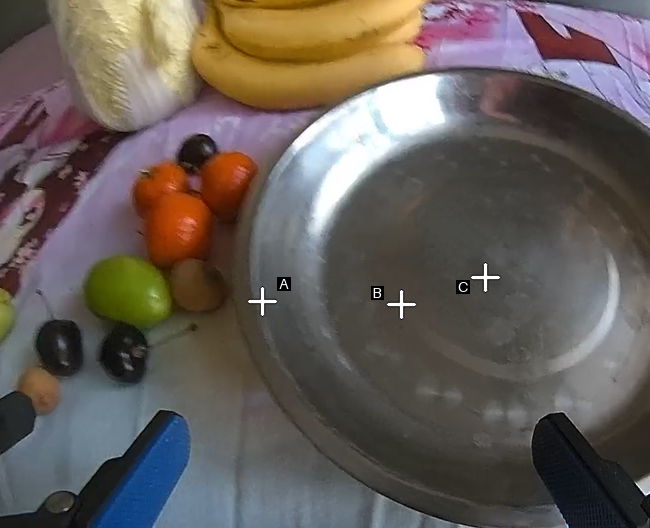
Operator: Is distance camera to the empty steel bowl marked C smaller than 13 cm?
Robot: No
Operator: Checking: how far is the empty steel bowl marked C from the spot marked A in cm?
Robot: 10.0 cm
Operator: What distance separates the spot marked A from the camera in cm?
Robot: 15.9 cm
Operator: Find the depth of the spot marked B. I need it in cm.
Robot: 17.9 cm
